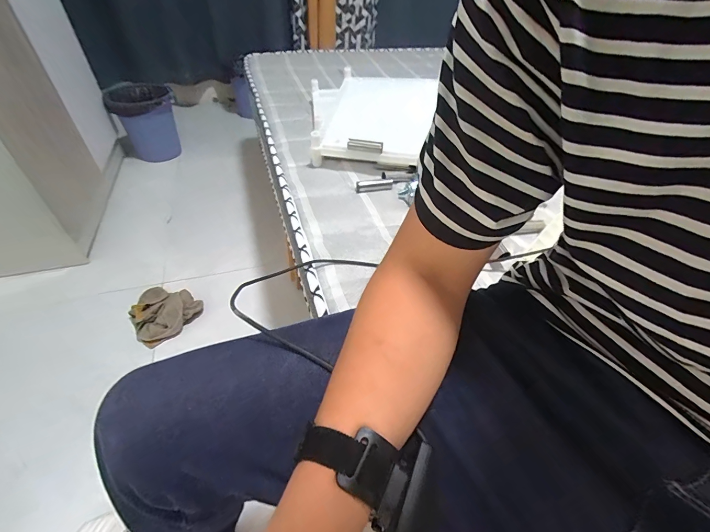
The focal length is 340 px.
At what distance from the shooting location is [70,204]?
135.4cm

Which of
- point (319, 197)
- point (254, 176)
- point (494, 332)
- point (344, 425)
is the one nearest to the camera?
point (344, 425)

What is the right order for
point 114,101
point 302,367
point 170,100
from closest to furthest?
point 302,367, point 114,101, point 170,100

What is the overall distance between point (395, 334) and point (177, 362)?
208 mm

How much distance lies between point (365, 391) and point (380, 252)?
345 millimetres

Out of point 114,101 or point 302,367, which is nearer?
point 302,367

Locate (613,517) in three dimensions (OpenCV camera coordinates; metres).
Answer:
(0.180, 0.176, 0.235)

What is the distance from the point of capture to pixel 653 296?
0.640 ft

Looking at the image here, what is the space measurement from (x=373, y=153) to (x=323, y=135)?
0.122 metres

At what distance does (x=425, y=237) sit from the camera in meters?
0.267

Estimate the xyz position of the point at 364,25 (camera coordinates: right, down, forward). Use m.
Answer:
(0.053, -1.309, 1.831)

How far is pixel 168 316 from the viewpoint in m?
0.886

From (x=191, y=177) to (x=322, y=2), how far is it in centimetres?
114.2

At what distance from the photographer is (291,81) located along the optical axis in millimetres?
1111

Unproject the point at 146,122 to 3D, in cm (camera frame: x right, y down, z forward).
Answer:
(-88.5, -61.2, 143.2)

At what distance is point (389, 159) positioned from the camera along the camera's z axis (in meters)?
0.688

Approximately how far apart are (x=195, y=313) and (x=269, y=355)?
0.717m

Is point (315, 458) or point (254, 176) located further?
point (254, 176)

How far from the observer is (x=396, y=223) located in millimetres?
608

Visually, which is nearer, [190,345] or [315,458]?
[315,458]

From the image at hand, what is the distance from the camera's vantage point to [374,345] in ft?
0.790

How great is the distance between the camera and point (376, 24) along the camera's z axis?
6.195ft

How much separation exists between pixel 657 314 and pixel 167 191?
1.715 meters
